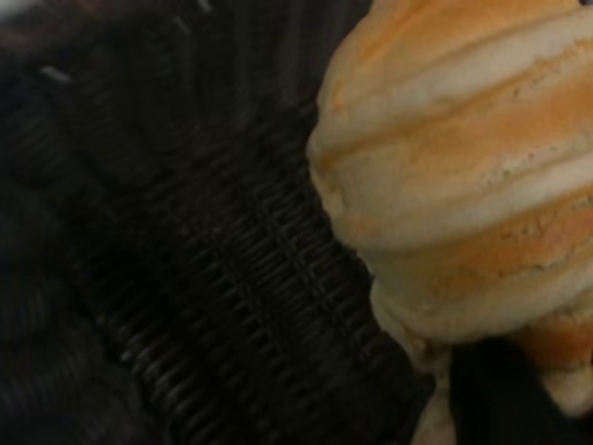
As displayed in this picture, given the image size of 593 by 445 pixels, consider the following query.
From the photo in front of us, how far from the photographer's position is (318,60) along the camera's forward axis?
261 mm

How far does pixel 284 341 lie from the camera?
0.24 meters

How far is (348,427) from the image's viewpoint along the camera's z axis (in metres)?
0.24

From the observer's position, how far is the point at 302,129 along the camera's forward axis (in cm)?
25.6

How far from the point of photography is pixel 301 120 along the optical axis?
25.6cm
